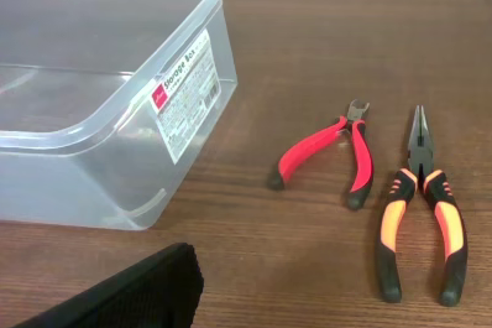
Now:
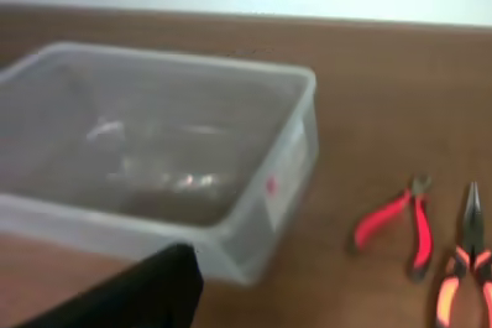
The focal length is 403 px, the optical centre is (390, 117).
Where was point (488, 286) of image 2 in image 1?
[441, 206]
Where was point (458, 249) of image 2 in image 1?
[403, 170]
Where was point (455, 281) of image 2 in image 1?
[401, 203]
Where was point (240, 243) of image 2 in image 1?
[115, 163]
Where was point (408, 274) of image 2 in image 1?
[345, 203]
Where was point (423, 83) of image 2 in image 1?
[360, 17]
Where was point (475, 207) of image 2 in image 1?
[422, 127]
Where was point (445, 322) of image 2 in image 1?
[391, 247]
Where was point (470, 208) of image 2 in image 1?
[416, 129]
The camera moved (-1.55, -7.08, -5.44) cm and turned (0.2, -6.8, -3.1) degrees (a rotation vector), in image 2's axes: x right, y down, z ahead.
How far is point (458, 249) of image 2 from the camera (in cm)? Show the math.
Same point in image 1: (403, 170)
Lens distortion: small
With the camera's turn undone = (403, 170) rotated by (-0.2, 6.8, 3.1) degrees = (448, 174)
Disparity in y = 174 - 249 = -75 px
Pixels from centre = 174 - 117 = 57 px
Depth = (focal length * move down - pixels from centre * move ahead) / disparity = (403 * (-7.08) - 57 * (-5.44)) / (-75) = (-2853.24 - (-310.08)) / (-75) = -2543.16 / (-75) = 33.9 cm
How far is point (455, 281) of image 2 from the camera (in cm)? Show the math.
Same point in image 1: (401, 203)
Lens distortion: small
With the camera's turn undone = (401, 203) rotated by (-0.2, 6.8, 3.1) degrees = (444, 207)
Disparity in y = 207 - 281 = -74 px
Pixels from centre = 207 - 117 = 90 px
Depth = (focal length * move down - pixels from centre * move ahead) / disparity = (403 * (-7.08) - 90 * (-5.44)) / (-74) = (-2853.24 - (-489.6)) / (-74) = -2363.64 / (-74) = 31.9 cm
